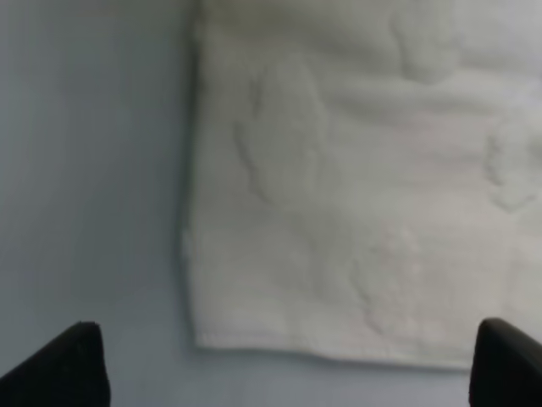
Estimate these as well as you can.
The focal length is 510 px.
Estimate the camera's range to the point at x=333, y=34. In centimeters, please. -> approximately 17.2 centimeters
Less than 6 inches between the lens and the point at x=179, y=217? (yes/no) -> no
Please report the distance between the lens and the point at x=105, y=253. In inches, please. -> approximately 7.7 inches
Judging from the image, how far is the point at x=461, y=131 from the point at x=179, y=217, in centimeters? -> approximately 10.4 centimeters
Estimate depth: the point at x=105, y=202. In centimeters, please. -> approximately 19.3 centimeters
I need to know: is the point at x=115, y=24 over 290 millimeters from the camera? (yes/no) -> no
